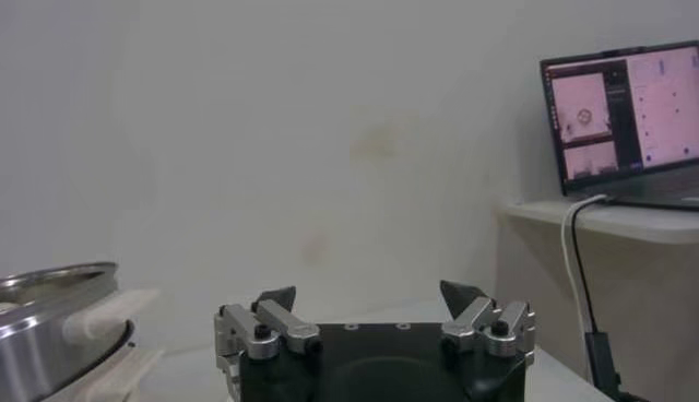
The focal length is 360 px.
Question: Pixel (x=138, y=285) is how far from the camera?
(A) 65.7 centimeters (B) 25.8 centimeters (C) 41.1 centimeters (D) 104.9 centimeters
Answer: (A) 65.7 centimeters

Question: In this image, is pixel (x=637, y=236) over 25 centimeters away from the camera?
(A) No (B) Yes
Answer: (B) Yes

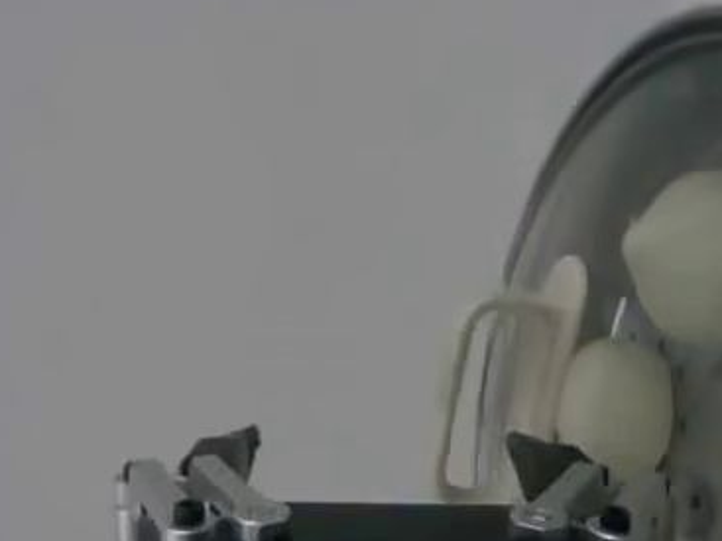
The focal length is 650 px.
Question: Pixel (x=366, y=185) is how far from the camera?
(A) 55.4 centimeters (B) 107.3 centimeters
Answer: (A) 55.4 centimeters

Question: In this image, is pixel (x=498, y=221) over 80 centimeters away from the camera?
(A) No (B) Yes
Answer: (A) No

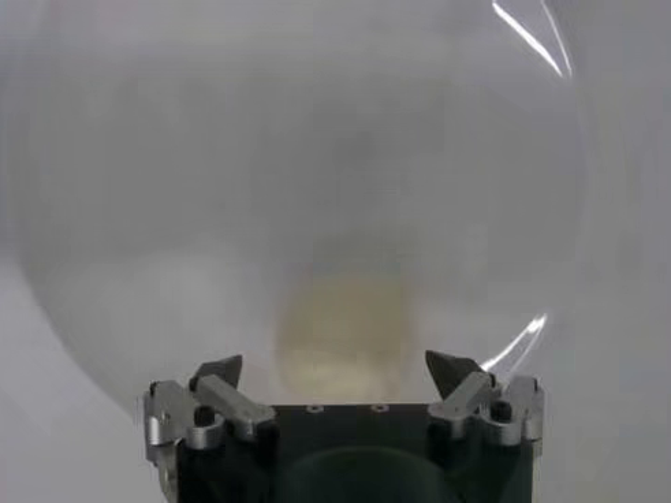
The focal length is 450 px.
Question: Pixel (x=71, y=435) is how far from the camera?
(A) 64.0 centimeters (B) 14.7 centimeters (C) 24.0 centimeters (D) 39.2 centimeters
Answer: (C) 24.0 centimeters

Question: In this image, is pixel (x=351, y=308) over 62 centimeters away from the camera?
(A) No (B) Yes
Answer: (A) No

